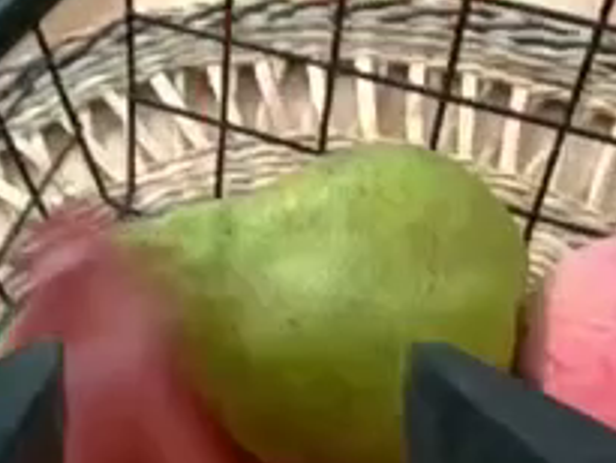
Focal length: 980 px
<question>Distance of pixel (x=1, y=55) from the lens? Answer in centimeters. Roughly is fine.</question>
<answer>About 33 centimeters.</answer>
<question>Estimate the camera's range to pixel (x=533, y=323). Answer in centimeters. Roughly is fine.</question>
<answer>I'd say 21 centimeters.</answer>
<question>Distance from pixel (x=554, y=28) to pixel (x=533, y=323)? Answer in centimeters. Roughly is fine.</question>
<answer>The distance is about 16 centimeters.</answer>
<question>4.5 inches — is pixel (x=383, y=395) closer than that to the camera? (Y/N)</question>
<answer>N.</answer>
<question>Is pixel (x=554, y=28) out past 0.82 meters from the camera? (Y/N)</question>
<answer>N.</answer>
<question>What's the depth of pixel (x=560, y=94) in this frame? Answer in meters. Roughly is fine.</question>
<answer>Approximately 0.33 meters.</answer>
